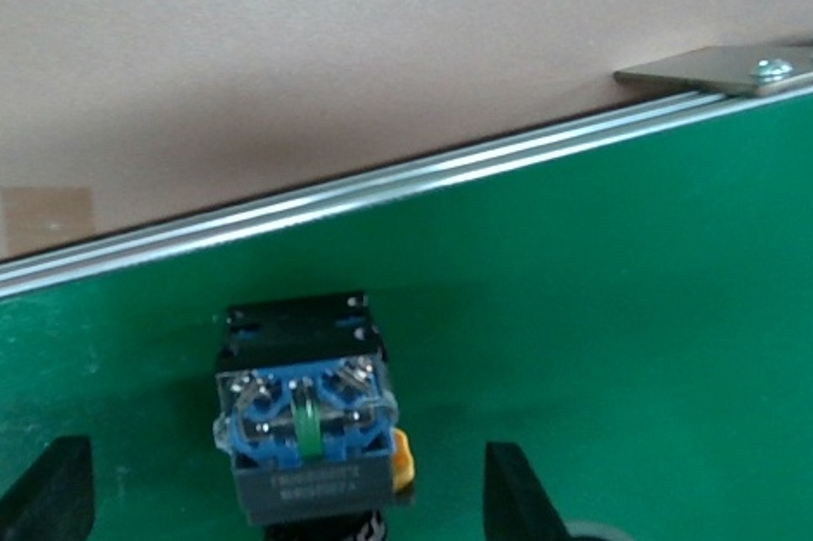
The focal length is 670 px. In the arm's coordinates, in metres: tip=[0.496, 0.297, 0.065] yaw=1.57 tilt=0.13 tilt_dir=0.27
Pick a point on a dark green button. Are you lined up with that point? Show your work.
Dark green button: pixel (308, 448)
Going straight down, the gripper lands at: (294, 458)
Gap right in the picture ≈ 0.004 m
Gap up in the picture ≈ 0.022 m
Picture right, in the arm's axes = (cos(yaw), sin(yaw)) = (cos(1.57), sin(1.57)) = (0.001, 1.000)
Picture up, in the arm's axes = (-sin(yaw), cos(yaw)) = (-1.000, 0.001)
Move = gap right * picture right + gap up * picture up = 0.004 * (0.001, 1.000) + 0.022 * (-1.000, 0.001) = (-0.022, 0.004) m
Goal = tip + move = (0.496, 0.297) + (-0.022, 0.004) = (0.474, 0.301) m
Distance to move = sqrt((-0.022)^2 + 0.004^2) = 0.022 m
Lined up (within 0.02 m)? 0.022 >= 0.02, so no
